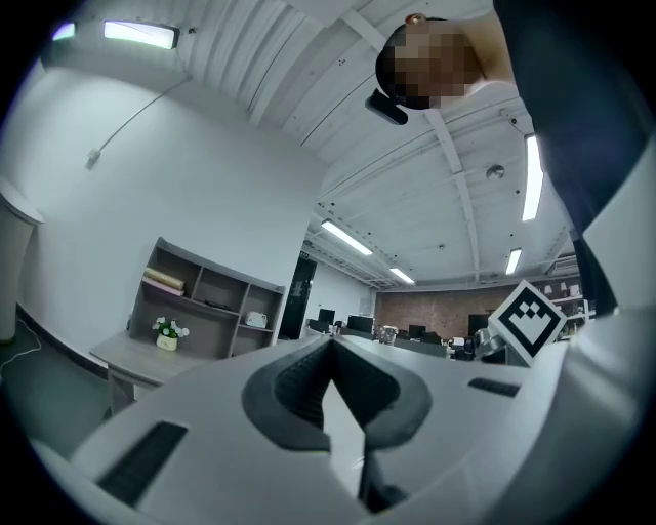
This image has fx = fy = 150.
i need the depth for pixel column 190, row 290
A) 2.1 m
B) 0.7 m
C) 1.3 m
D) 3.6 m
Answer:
B
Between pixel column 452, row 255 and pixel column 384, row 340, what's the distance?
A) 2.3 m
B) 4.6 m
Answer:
A
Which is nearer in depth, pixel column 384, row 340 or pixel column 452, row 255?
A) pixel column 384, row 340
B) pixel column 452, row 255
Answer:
A
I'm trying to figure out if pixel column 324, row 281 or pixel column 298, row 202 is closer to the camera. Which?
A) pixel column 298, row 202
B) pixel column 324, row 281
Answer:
A
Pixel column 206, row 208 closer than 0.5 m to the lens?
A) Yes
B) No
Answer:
B
